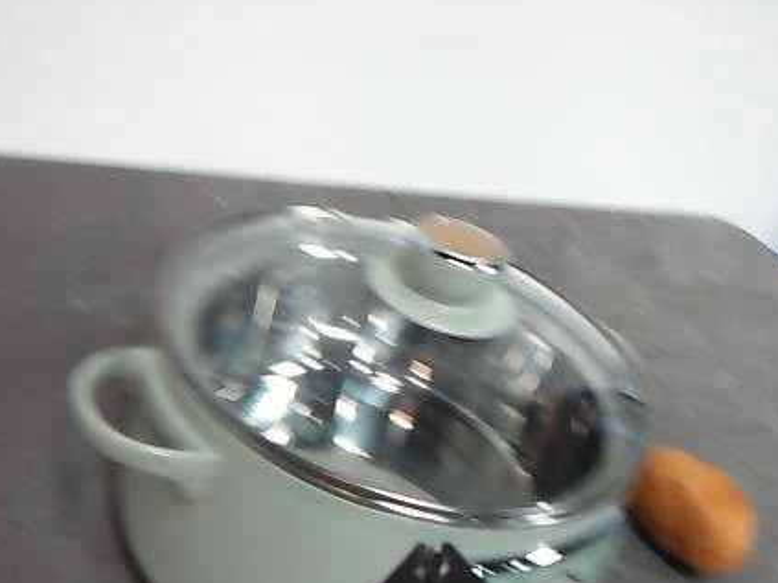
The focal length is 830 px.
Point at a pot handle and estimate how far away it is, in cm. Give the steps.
Position in the image: (192, 466)
Edge pixels: (101, 453), (177, 408)
Apparent size = sqrt((177 - 101)^2 + (453 - 408)^2) = 88 px
True size: about 3.5 cm
Distance from the camera = focal length * true size / apparent size = 830 * 3.5 / 88 = 33.0 cm
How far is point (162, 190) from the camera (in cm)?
74.6
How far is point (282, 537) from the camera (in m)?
0.32
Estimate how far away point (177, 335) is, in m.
0.34
